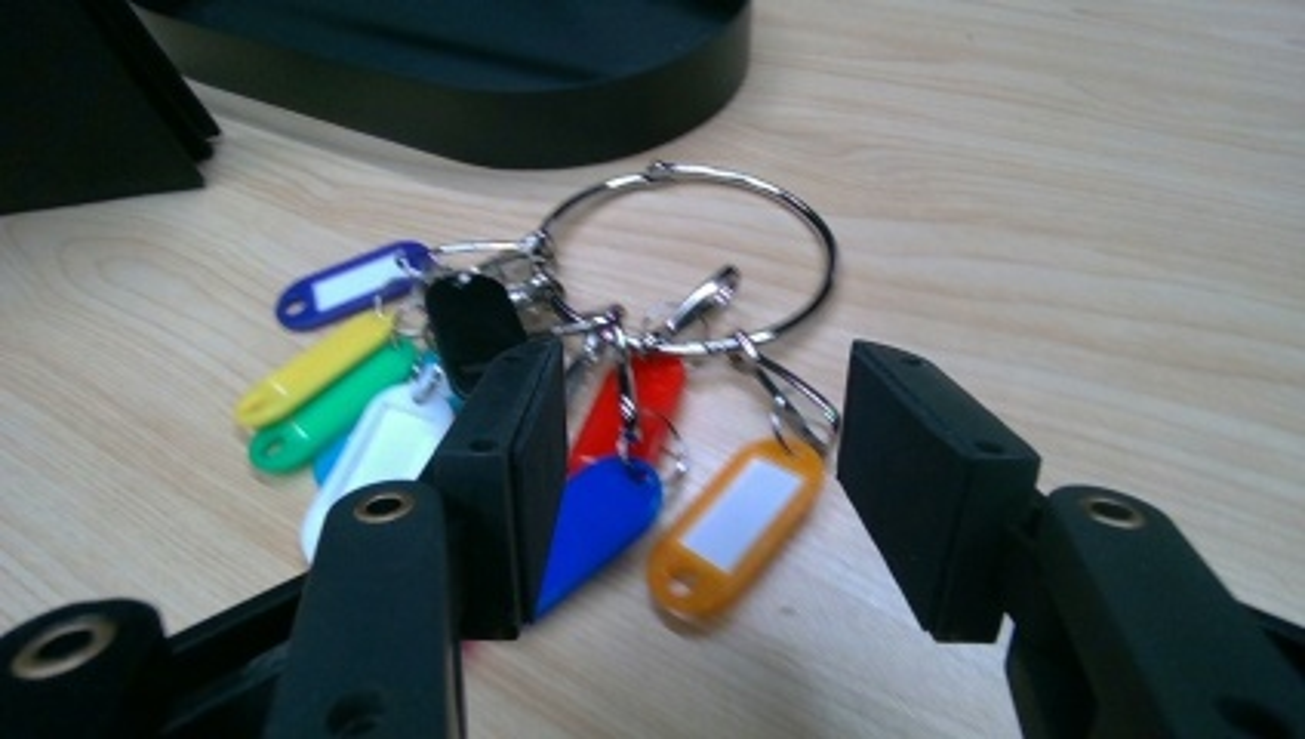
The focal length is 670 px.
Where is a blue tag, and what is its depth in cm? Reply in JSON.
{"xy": [614, 488], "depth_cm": 14.3}
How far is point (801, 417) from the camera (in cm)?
15.7
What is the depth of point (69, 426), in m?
0.175
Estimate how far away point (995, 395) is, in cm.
16.4
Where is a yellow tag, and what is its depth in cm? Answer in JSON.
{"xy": [287, 389], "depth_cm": 16.8}
